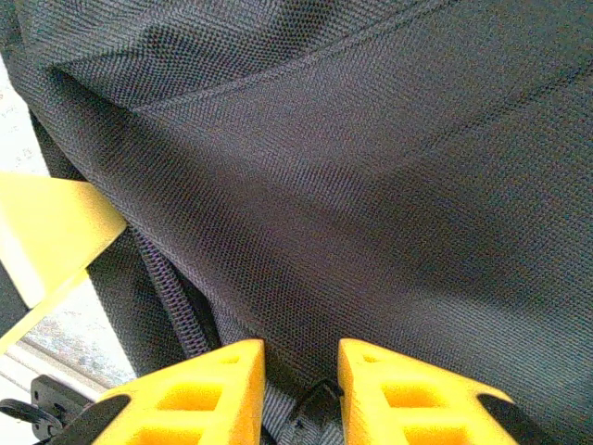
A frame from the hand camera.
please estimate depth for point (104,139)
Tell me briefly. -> Its depth is about 10.4 centimeters.
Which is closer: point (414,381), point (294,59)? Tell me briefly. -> point (414,381)
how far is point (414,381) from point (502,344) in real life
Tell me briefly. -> Around 5.1 centimeters, point to point.
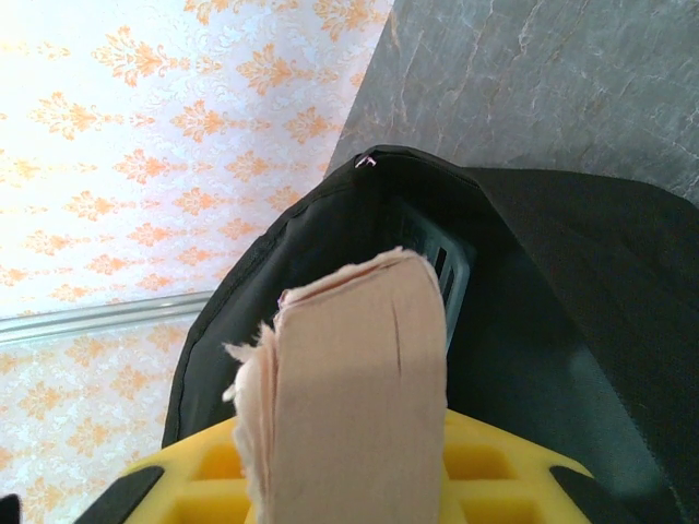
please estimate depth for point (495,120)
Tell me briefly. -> Its depth is about 29.3 centimeters.
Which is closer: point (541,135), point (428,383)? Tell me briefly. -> point (428,383)
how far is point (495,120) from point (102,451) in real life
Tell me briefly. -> Around 71.7 centimeters, point to point.
